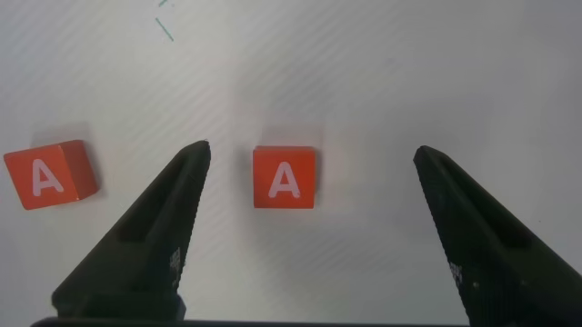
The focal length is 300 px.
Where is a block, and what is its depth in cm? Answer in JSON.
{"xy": [49, 169], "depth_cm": 13.7}
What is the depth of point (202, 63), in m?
0.141
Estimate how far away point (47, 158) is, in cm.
13.6
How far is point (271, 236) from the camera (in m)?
0.160
